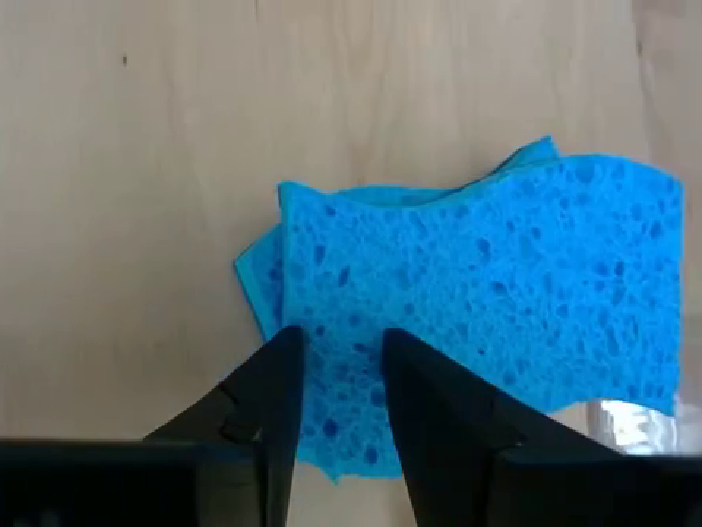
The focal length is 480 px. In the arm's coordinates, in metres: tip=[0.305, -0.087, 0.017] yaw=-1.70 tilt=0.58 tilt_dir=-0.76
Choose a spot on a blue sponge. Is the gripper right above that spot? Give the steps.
Blue sponge: at (521, 270)
Going straight down, the gripper lands at: (325, 350)
Gap right in the picture ≈ 0.054 m
Gap up in the picture ≈ 0.020 m
Picture right, in the arm's axes = (cos(yaw), sin(yaw)) = (cos(-1.70), sin(-1.70)) = (-0.129, -0.992)
Picture up, in the arm's axes = (-sin(yaw), cos(yaw)) = (0.992, -0.129)
Move = gap right · picture right + gap up · picture up = 0.054 · (-0.129, -0.992) + 0.020 · (0.992, -0.129) = (0.013, -0.056) m
New position = tip + move = (0.305, -0.087) + (0.013, -0.056) = (0.318, -0.143) m
Length of the move = √(0.013² + (-0.056)²) = 0.057 m
Lined up (within 0.02 m)? 0.057 ≥ 0.02, so no
